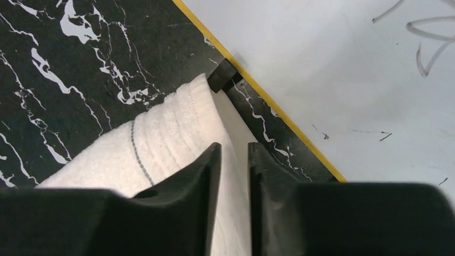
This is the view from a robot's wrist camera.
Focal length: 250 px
Horizontally, the towel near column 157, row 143 is offset from the gripper to the left.
The approach-axis offset between the TCP and the towel is 3 centimeters.
